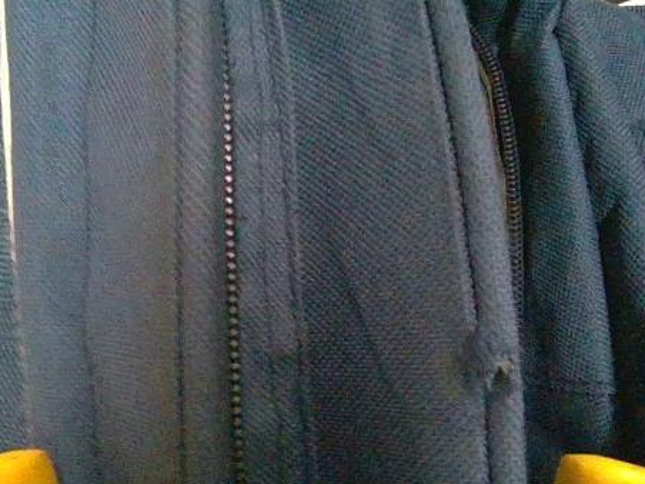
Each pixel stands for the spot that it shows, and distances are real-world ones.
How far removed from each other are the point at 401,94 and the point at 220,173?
0.105 feet

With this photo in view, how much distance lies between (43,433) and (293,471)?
4.1cm

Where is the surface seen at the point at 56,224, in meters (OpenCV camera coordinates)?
(-0.044, -0.003, 0.091)

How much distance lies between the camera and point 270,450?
0.091 meters

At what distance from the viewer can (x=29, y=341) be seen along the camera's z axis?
88 millimetres

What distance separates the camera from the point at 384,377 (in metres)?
0.089

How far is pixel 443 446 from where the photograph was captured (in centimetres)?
8.4

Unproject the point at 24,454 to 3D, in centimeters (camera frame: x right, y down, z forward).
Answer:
(-4.6, 3.3, 8.3)

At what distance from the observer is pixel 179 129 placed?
90 mm

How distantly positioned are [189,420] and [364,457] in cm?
2.9

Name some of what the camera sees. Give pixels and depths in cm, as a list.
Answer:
- closed zipper [231,260]: 9.1 cm

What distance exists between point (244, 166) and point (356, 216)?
20 mm

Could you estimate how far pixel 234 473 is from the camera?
0.293ft

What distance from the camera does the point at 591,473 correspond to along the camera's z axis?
84 mm

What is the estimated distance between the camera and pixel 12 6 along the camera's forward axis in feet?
0.294
